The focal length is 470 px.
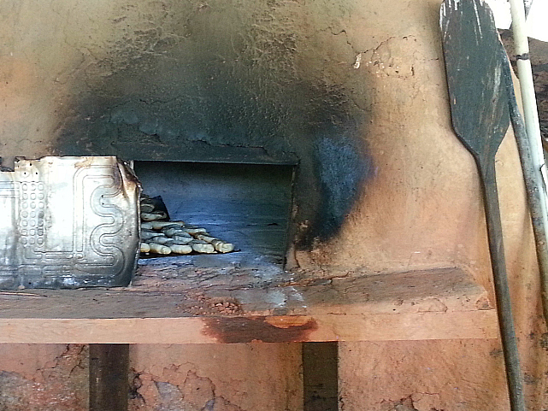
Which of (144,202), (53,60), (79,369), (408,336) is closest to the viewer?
(408,336)

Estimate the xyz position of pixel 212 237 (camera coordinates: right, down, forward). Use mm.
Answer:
(-196, 100, 1493)

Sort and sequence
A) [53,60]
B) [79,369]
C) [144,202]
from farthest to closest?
[144,202] → [79,369] → [53,60]

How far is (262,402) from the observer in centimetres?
132

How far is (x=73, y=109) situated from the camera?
1106mm

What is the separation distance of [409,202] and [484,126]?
0.85ft

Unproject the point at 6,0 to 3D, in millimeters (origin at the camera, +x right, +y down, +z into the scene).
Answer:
(-655, -502, 1136)

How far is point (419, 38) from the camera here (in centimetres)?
116

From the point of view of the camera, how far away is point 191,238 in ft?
4.59

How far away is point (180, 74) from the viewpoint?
114cm

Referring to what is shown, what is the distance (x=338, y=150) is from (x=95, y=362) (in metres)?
0.83

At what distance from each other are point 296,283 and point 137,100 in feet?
1.89

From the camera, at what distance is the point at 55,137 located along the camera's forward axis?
109 cm

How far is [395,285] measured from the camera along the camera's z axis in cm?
104

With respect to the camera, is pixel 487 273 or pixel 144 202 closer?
pixel 487 273

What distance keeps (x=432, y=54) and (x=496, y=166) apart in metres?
0.32

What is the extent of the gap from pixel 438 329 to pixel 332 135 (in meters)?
0.50

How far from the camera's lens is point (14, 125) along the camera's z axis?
1092 millimetres

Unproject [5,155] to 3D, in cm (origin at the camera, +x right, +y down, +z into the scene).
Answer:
(-62, -12, 108)

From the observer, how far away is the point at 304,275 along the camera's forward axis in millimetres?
1122

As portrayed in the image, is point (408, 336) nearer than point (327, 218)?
Yes

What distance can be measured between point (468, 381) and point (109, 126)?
1.11 m
